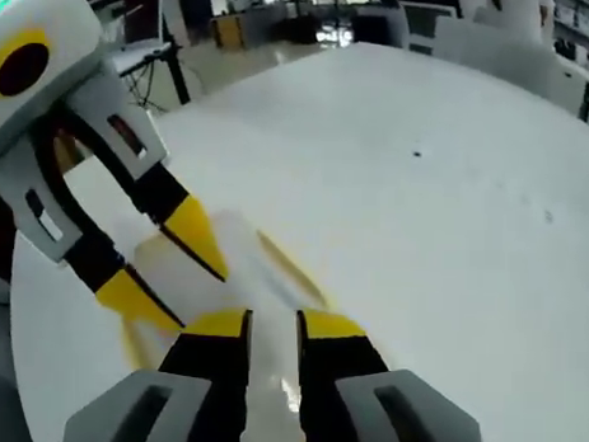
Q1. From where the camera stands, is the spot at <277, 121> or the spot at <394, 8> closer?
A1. the spot at <277, 121>

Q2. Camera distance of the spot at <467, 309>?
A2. 189 millimetres

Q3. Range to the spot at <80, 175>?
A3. 401 millimetres

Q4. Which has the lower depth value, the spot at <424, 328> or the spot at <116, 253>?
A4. the spot at <116, 253>

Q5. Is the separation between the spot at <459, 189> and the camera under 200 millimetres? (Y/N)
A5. N

